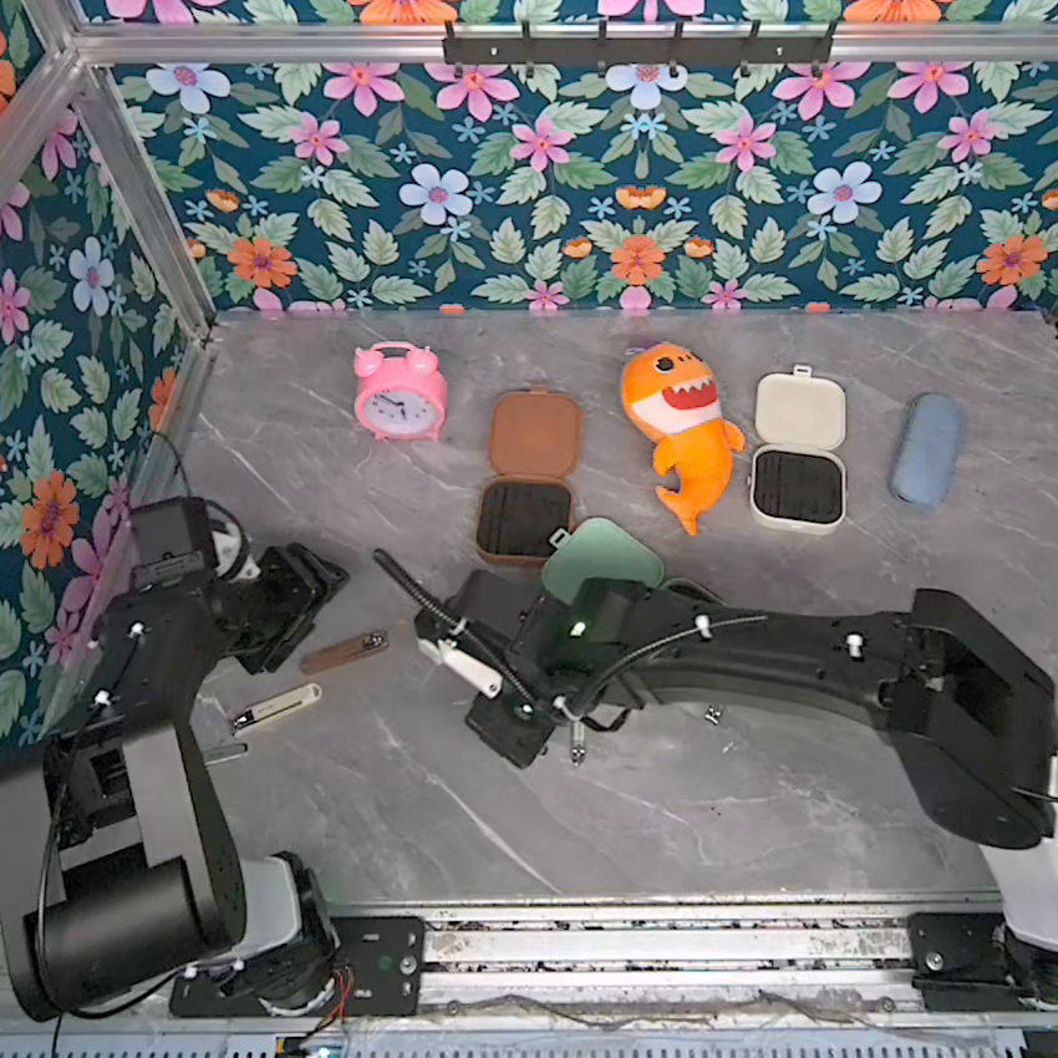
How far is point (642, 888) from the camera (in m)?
0.798
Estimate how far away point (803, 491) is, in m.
1.046
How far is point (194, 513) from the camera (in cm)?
74.7
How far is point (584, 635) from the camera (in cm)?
61.1
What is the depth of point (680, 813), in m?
0.837
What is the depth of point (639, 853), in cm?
81.5
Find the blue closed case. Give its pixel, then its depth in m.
(932, 430), 1.088 m
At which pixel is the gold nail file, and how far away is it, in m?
(255, 717), 0.878 m
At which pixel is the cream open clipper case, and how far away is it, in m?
(799, 459), 1.063 m
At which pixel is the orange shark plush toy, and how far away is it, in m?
(671, 396), 1.031 m
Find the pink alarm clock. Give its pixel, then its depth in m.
(401, 390), 1.042 m
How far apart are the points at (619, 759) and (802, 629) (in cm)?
39.1
